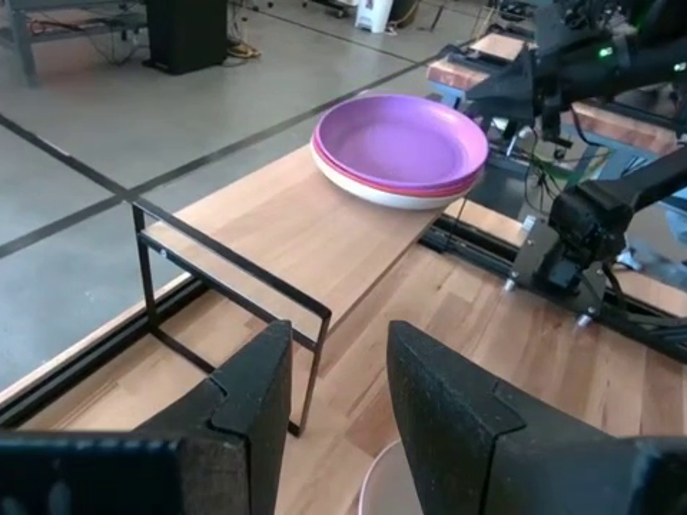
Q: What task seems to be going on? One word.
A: Stacking
Q: What distance is the point at <73, 415> from the camera at? In metres, please. Answer in JSON.
A: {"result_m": 0.412}
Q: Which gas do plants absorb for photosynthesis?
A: Carbon dioxide
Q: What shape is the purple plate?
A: The purple plate is round.
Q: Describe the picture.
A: A black gripper reaches over a wooden table where a purple plate sits on top of a stack on a wooden shelf with a black metal frame, with another robot arm at the right.
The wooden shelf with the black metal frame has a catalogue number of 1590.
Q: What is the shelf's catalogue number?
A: It's 1590
